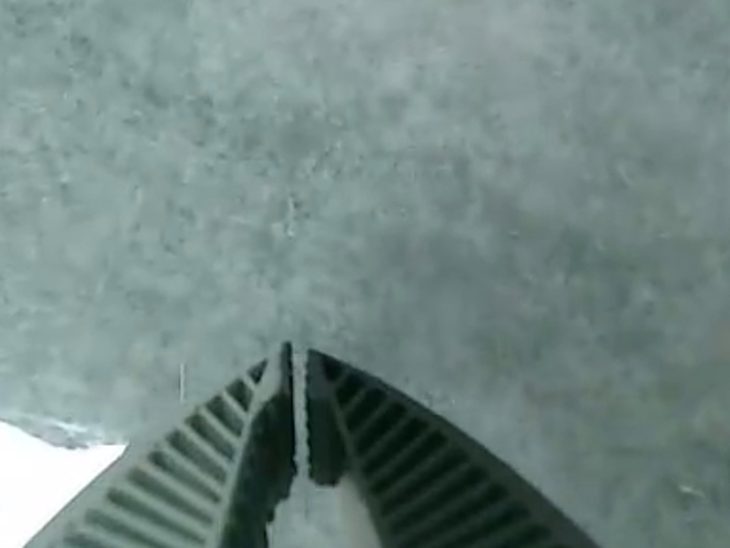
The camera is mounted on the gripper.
depth margin the surface at column 611, row 96 over the surface at column 449, row 539 ... 85 millimetres
the surface at column 653, row 288 camera distance ... 177 millimetres
the surface at column 175, row 130 depth value ... 168 millimetres
the surface at column 459, row 495 distance from lens ... 97 millimetres
depth of the surface at column 194, row 282 ... 169 millimetres
depth of the surface at column 381, row 354 ... 173 millimetres
